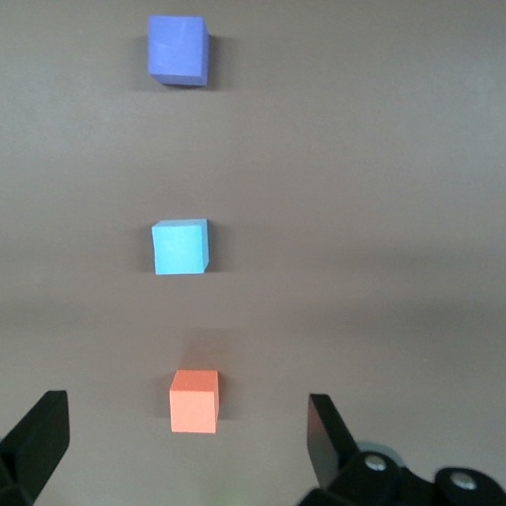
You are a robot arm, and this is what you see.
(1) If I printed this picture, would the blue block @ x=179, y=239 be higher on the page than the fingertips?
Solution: yes
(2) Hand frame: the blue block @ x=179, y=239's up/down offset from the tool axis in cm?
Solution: up by 3.9 centimeters
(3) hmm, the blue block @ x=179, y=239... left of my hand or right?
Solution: left
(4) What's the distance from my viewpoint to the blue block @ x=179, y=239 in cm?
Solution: 48.8 centimeters
